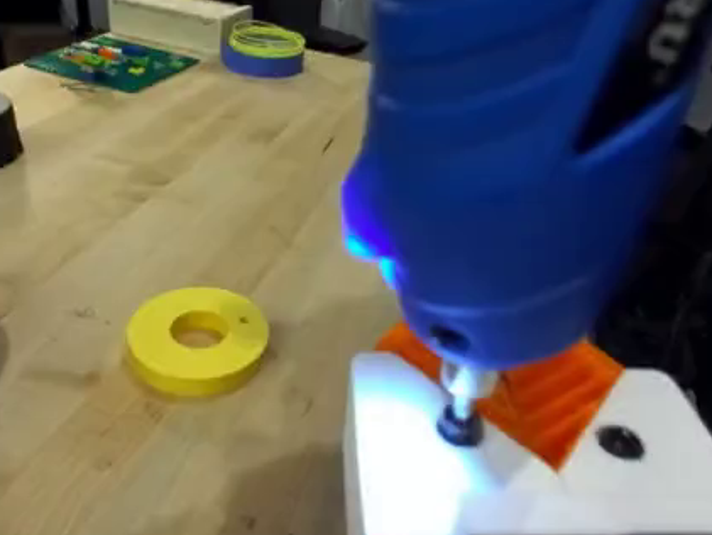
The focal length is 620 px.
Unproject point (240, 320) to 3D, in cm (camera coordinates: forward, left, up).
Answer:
(39.8, 7.5, -3.5)

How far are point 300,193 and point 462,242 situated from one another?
0.477 meters

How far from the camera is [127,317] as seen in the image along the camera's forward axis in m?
0.409

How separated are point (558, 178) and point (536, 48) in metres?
0.022

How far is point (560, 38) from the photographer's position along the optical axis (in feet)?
0.337

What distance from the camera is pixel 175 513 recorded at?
0.974 feet

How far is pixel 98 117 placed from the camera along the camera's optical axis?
0.665 m

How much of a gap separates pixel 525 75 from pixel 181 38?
89.8 cm

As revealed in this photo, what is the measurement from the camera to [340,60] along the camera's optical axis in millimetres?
962

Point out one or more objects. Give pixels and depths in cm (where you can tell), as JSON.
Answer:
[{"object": "flat yellow disc", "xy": [198, 337], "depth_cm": 39.9}, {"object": "white holder", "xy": [465, 471]}]

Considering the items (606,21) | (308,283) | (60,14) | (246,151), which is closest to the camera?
(606,21)

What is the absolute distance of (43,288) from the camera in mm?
421

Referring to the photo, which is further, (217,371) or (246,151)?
(246,151)

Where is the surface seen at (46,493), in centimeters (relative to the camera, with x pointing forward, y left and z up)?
(29.5, 15.3, -11.2)

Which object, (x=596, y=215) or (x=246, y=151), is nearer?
(x=596, y=215)

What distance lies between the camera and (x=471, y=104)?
10.9 centimetres

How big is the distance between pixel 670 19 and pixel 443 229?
0.052 metres

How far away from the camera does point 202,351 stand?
371 mm
